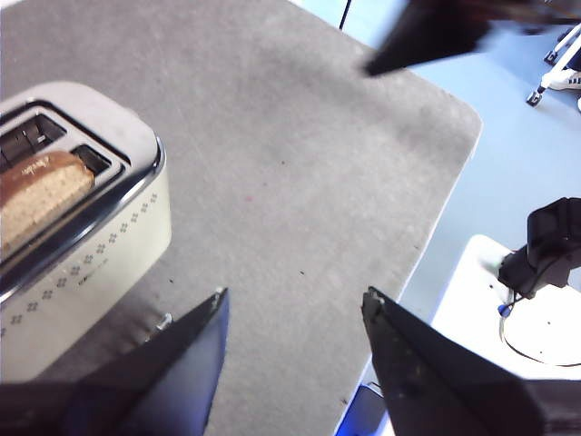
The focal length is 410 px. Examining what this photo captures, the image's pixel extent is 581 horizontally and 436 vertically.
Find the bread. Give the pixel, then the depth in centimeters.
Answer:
(42,193), 29.9 centimeters

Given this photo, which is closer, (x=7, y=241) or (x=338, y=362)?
(x=7, y=241)

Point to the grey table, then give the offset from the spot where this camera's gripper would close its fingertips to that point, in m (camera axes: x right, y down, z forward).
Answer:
(300, 163), offset (0.004, -0.114, 0.520)

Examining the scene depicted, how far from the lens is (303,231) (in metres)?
0.587

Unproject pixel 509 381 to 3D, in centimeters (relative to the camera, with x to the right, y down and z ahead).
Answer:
(3.1, 2.4, 6.0)

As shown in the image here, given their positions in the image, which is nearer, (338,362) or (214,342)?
(214,342)

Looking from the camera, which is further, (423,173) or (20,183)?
(423,173)

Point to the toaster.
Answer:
(73,227)

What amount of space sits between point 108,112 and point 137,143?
0.157 feet

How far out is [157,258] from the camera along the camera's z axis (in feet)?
1.630

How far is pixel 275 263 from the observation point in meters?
0.551

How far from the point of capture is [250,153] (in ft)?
2.115

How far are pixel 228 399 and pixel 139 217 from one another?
0.221 meters

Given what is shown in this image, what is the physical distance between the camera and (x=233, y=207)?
0.586 meters

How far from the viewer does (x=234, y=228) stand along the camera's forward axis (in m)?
0.568

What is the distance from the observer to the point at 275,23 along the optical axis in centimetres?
83.6

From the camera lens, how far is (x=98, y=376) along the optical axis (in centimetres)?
8.0

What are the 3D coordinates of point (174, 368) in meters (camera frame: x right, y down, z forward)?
(-0.026, 0.031, 0.087)

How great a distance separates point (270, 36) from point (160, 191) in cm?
53.0

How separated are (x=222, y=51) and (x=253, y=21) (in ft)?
0.389
